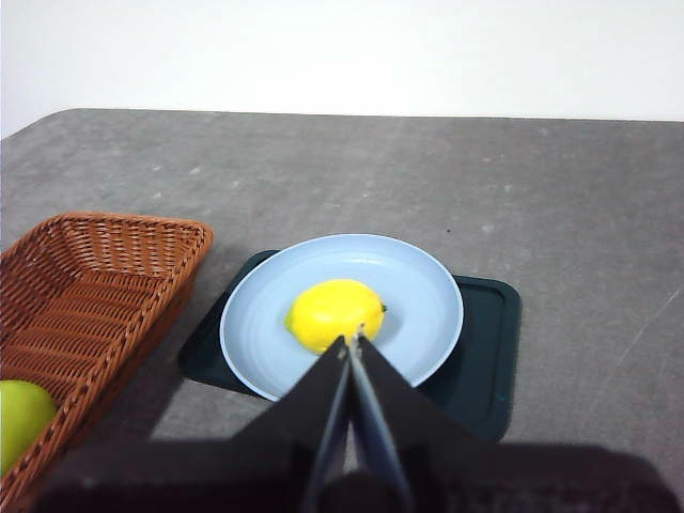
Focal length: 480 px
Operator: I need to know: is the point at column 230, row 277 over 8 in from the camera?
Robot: yes
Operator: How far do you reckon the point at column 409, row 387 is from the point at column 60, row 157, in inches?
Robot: ~32.9 in
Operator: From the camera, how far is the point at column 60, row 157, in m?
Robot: ~0.766 m
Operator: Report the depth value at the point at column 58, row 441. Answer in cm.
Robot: ~29.1 cm
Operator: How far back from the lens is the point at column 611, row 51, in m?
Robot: ~0.626 m
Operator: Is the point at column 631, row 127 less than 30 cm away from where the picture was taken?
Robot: no
